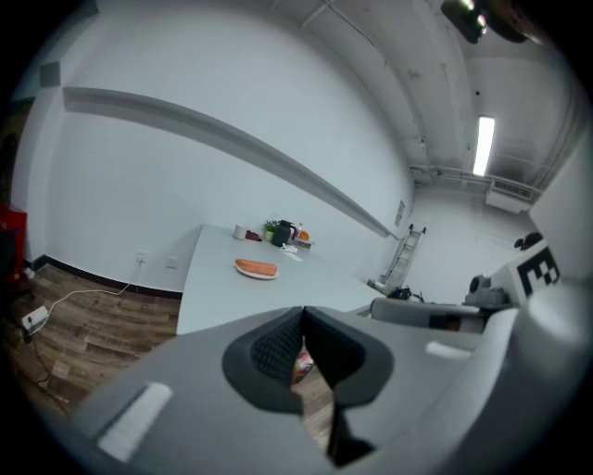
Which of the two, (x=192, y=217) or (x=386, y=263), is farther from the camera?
(x=386, y=263)

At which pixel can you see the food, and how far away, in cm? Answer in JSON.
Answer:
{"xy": [257, 268], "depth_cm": 51.5}

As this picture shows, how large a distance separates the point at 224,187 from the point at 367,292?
118.9 cm

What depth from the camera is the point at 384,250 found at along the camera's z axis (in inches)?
112.54

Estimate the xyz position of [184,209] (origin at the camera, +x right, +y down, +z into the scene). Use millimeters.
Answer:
(-808, -201, 829)

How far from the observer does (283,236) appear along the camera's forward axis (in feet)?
3.503

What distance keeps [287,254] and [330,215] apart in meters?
0.893

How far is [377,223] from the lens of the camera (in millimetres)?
2123

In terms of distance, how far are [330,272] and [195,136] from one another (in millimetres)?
1319

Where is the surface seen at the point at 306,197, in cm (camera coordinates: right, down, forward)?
(8.1, -40.4, 136.9)

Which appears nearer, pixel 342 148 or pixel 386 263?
pixel 342 148

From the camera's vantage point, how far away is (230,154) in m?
0.892

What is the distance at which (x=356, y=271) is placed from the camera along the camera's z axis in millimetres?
2361

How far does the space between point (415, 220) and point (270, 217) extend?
3.414 metres

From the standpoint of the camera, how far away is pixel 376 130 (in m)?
1.499

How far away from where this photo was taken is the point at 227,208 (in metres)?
1.002

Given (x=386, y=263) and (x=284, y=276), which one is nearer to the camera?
(x=284, y=276)

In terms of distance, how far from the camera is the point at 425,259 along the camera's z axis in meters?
2.422
